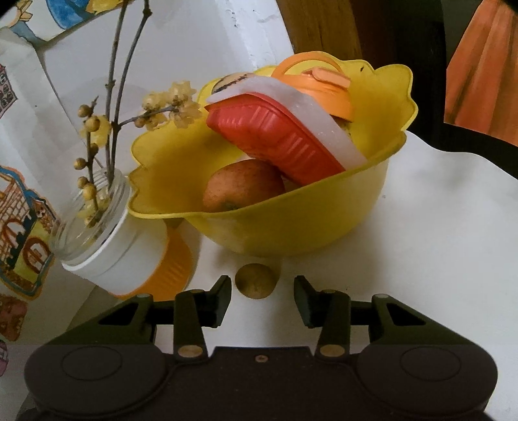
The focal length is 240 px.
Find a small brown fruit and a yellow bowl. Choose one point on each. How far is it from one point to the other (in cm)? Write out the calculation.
Small brown fruit: pixel (255, 280), depth ≈ 16.2 cm
Yellow bowl: pixel (291, 223), depth ≈ 12.1 cm
Offset in the image plane ≈ 4.3 cm
Depth offset = 16.2 - 12.1 = 4.1 cm
Distance = √(offset in the image plane² + depth offset²) = √(4.3² + 4.1²) = 5.9 cm
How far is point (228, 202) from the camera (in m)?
0.152
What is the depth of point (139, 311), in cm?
7.2
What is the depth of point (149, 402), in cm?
3.7
